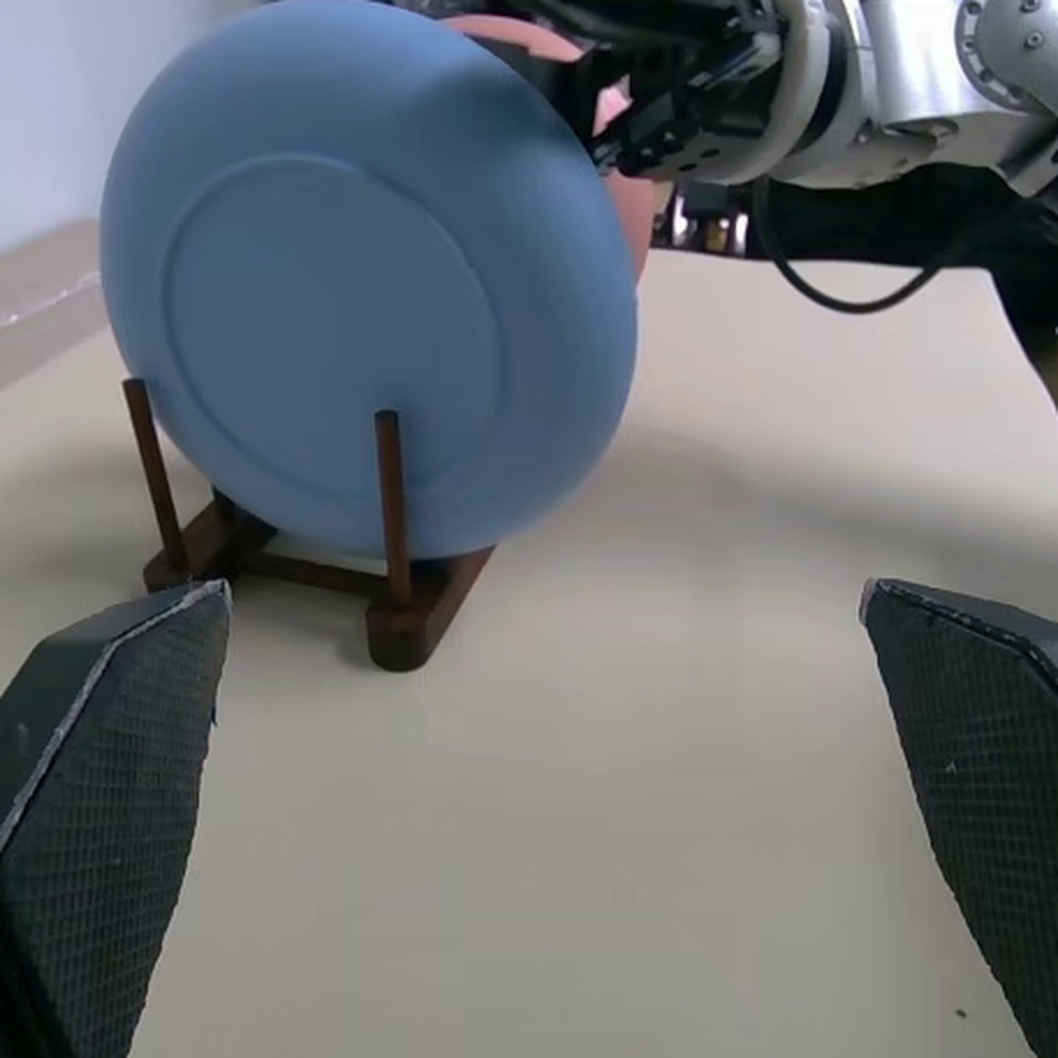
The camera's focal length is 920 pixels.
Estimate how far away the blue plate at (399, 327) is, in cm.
26.1
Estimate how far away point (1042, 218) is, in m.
0.336
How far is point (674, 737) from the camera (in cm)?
29.1
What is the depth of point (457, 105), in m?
0.228
